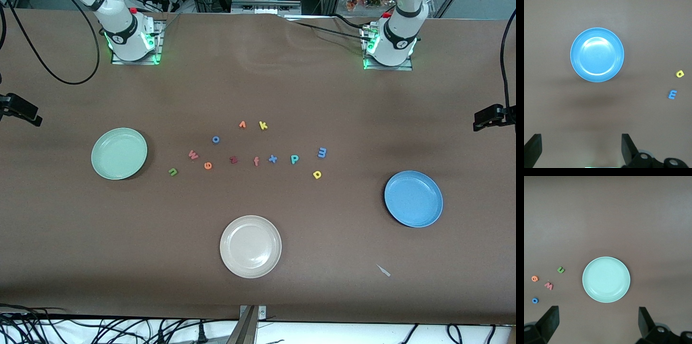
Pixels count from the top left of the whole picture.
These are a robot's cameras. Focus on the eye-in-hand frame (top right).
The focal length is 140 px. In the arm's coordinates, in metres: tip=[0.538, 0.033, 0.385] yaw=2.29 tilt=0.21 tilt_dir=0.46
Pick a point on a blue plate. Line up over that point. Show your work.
Blue plate: pixel (597, 54)
Spot straight below the gripper: (592, 73)
Offset right in the image ≈ 0.017 m
Offset up in the image ≈ 0.071 m
Image right, in the arm's axes = (cos(yaw), sin(yaw)) = (cos(2.29), sin(2.29)) = (-0.659, 0.752)
Image up, in the arm's axes = (-sin(yaw), cos(yaw)) = (-0.752, -0.659)
Move = offset right * image right + offset up * image up = 0.017 * (-0.659, 0.752) + 0.071 * (-0.752, -0.659) = (-0.065, -0.034) m
Target = tip + move = (0.538, 0.033) + (-0.065, -0.034) = (0.473, -0.001) m
Length of the move = sqrt((-0.065)^2 + (-0.034)^2) = 0.073 m
Lined up to begin with (within 0.02 m)? 0.073 >= 0.02, so no
